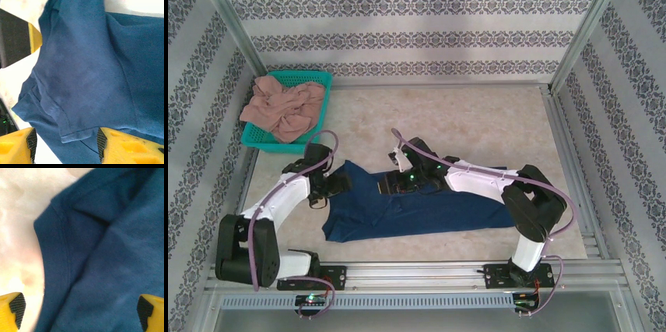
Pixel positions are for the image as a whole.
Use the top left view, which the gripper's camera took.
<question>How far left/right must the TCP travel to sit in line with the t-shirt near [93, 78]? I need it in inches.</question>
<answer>1.4 in to the right</answer>
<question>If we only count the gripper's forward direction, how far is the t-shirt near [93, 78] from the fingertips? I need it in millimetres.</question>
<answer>89 mm</answer>
